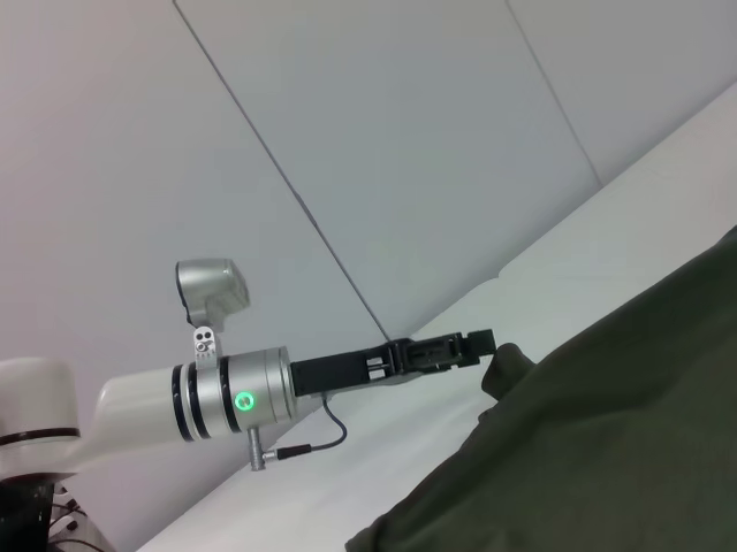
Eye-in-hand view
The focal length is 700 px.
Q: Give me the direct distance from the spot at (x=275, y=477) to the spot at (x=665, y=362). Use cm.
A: They're about 41 cm apart.
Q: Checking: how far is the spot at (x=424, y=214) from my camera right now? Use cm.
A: Its depth is about 91 cm.
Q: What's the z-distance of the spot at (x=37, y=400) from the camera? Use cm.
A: It's roughly 49 cm from the lens.
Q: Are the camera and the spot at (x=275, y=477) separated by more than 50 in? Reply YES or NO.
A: NO
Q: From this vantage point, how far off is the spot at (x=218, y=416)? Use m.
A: It's 0.51 m away.
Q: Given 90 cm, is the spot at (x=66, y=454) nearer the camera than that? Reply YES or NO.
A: YES
